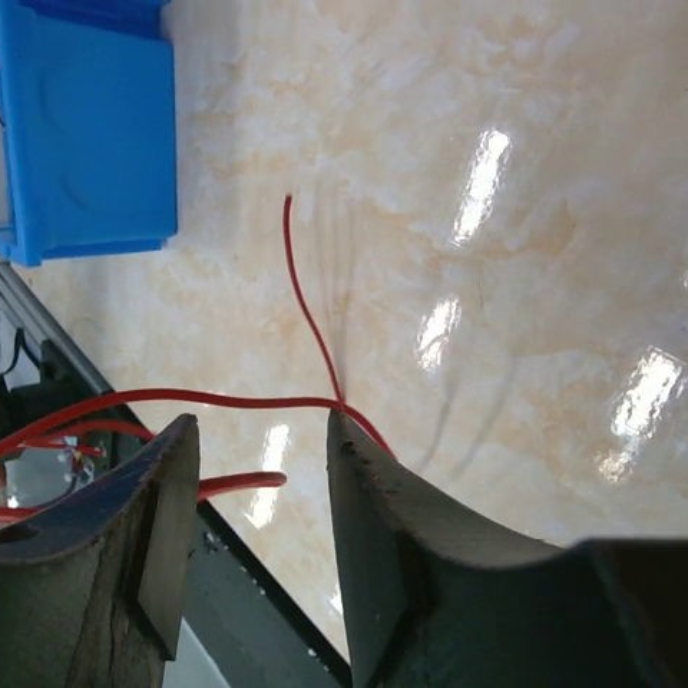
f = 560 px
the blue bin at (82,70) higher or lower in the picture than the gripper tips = higher
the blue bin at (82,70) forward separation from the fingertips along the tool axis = 263mm
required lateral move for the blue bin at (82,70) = left
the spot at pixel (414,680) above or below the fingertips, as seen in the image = below
